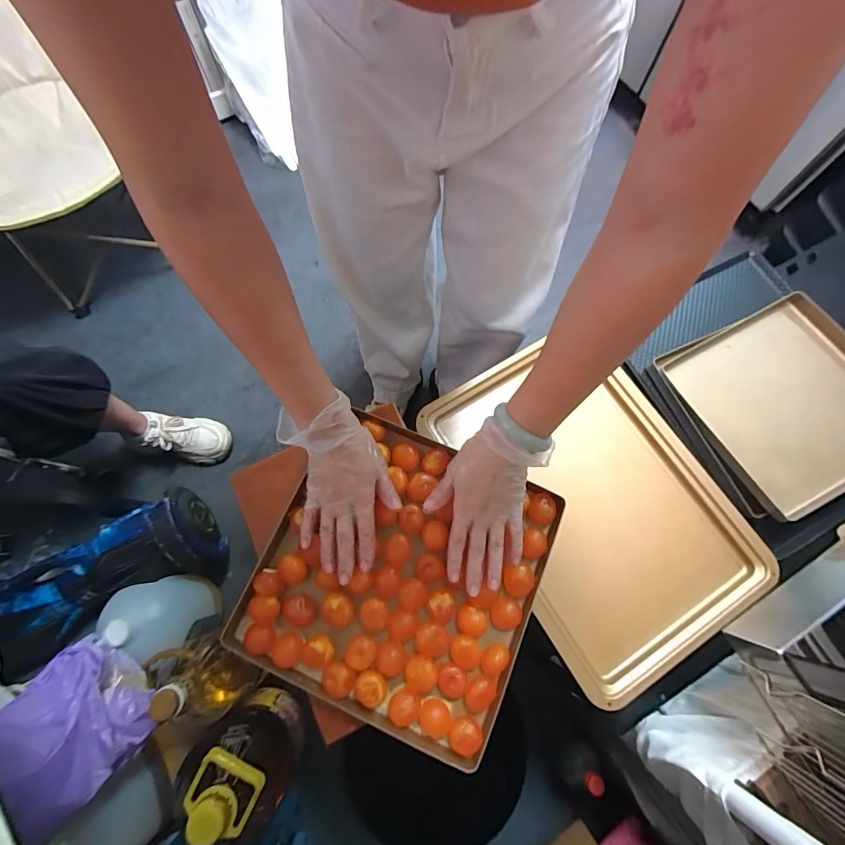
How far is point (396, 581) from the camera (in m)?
0.440
